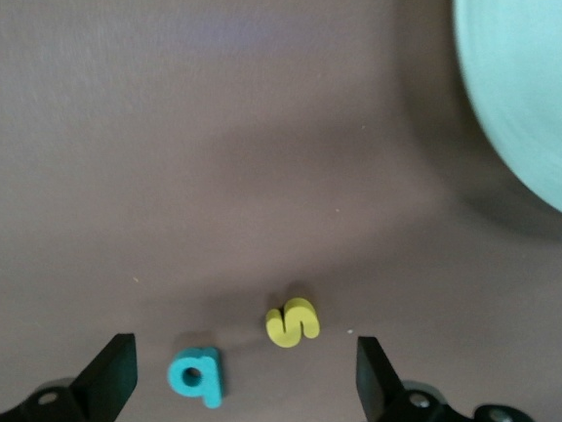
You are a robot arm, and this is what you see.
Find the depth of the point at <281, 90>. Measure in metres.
0.158
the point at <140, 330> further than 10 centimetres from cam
yep
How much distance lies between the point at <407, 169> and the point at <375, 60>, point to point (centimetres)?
4.9
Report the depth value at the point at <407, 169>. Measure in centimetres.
16.8
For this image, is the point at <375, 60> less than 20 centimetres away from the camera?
yep
